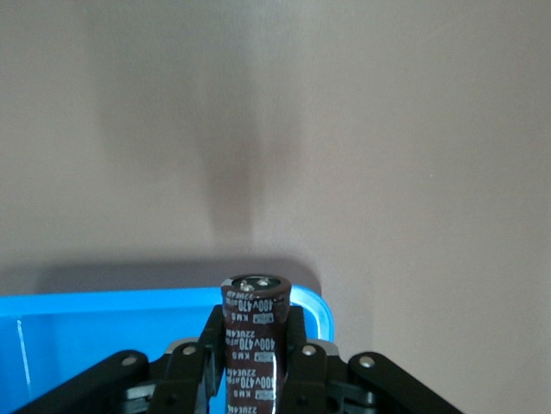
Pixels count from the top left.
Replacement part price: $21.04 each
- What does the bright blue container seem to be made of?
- Smooth, shiny plastic
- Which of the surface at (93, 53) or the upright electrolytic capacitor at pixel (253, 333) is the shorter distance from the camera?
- The upright electrolytic capacitor at pixel (253, 333).
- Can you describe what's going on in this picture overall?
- A black gripper reaches in from the bottom edge, with a dark brown cylinder covered in pale printed text between its fingers. Behind it is part of a bright blue container, sitting against a plain grey-beige surface. Soft shadows fall across the surface, and most of the upper part of the view is empty.
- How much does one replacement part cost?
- One replacement part costs $21.04.
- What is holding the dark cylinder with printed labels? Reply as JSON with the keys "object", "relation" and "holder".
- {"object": "dark printed cylinder", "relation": "held between", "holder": "black gripper fingers"}
